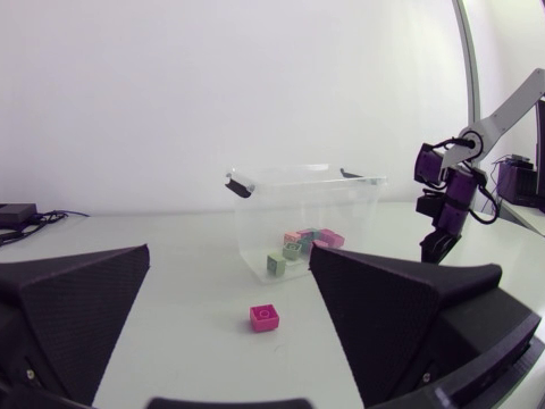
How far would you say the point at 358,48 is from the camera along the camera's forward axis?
803 mm

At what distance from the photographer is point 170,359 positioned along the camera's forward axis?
247mm

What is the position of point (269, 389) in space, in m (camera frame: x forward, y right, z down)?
(0.224, 0.006, 0.196)

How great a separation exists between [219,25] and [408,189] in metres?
0.99

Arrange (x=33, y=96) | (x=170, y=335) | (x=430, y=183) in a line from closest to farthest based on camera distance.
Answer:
(x=170, y=335) → (x=430, y=183) → (x=33, y=96)

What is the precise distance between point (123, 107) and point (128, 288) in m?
0.75

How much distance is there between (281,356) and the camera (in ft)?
0.90

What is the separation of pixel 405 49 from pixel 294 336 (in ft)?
3.77

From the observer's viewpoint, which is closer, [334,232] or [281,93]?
[334,232]

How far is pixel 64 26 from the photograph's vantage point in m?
0.47

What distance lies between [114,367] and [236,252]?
353 mm

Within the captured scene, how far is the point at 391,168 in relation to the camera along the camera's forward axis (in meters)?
0.98

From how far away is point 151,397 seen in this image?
0.617ft

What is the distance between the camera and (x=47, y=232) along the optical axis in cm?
50.7

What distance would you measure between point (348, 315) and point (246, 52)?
0.81 meters

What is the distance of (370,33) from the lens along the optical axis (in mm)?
800

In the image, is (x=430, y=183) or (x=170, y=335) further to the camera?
(x=430, y=183)

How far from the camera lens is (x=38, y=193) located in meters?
0.60

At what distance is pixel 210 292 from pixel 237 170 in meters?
0.24

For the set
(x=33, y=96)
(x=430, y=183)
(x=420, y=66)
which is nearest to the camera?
(x=430, y=183)

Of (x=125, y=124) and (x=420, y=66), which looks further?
(x=420, y=66)

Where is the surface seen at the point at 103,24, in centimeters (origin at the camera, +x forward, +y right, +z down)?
(52.7, -50.4, -56.5)

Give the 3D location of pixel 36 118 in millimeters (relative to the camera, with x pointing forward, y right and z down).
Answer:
(538, -754, -271)
